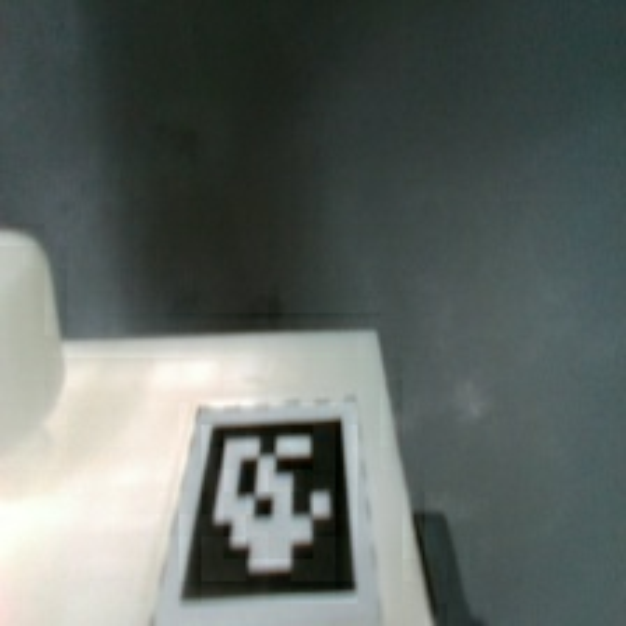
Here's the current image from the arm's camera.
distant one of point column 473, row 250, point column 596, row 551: point column 596, row 551
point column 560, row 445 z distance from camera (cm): 16
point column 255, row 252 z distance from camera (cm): 14
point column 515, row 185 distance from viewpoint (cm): 13
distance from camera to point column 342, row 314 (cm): 15
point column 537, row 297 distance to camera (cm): 14
